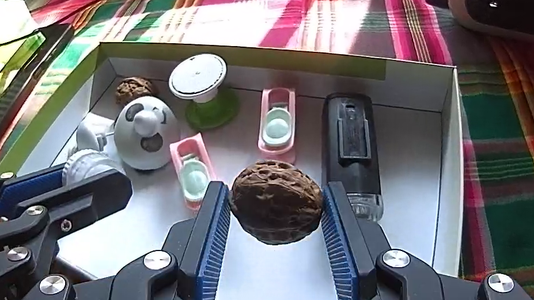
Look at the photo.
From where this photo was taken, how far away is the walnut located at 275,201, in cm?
~10.4 centimeters
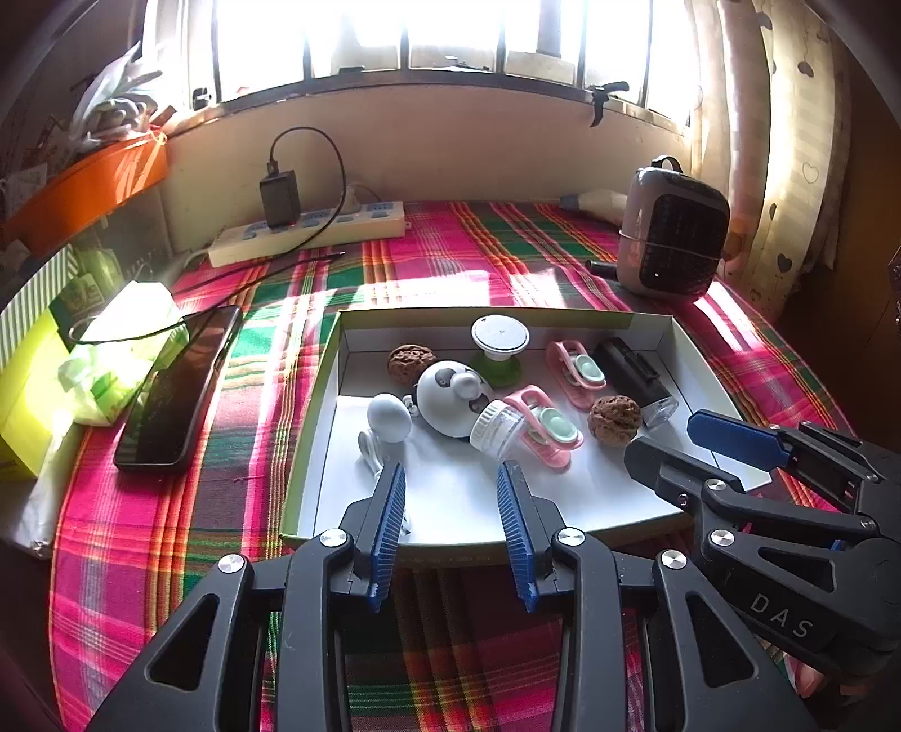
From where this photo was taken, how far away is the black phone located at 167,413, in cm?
~18.1 centimeters
